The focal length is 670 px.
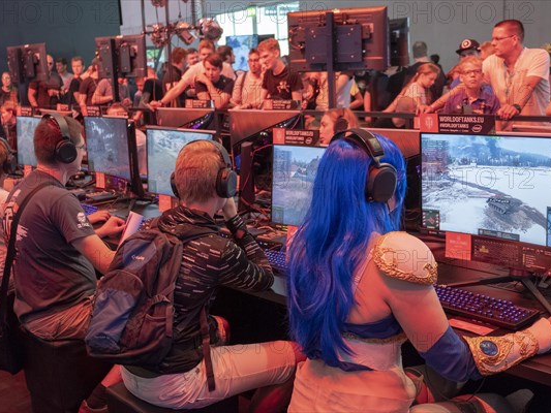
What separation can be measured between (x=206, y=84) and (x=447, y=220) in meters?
4.18

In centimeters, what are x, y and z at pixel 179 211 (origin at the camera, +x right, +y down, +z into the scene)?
(-28, 1, 197)

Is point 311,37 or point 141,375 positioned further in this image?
point 311,37

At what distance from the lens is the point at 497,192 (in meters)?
2.08

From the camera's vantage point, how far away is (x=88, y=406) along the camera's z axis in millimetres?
2420

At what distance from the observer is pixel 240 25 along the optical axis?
1170cm

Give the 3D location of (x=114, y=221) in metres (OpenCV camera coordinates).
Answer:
(-0.69, 0.06, 2.88)

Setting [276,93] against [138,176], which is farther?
[276,93]

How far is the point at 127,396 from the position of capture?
6.49ft

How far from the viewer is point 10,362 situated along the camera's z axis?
8.25 feet

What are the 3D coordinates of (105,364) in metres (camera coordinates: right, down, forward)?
(-0.63, 0.59, 2.51)

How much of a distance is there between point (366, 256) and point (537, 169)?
793 mm

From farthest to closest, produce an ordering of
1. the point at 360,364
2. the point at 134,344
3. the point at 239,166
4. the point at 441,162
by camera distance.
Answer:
the point at 239,166 > the point at 441,162 > the point at 134,344 > the point at 360,364

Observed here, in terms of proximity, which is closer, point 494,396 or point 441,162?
point 494,396

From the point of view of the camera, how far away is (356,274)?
1.47 meters

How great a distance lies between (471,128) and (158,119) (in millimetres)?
2297

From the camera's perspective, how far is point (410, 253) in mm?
1404

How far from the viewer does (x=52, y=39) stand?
467 inches

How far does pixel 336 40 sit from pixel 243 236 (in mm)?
1959

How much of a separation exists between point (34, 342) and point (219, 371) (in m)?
0.87

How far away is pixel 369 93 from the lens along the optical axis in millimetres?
7046

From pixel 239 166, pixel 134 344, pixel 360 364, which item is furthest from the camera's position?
pixel 239 166

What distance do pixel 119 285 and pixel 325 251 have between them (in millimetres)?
600
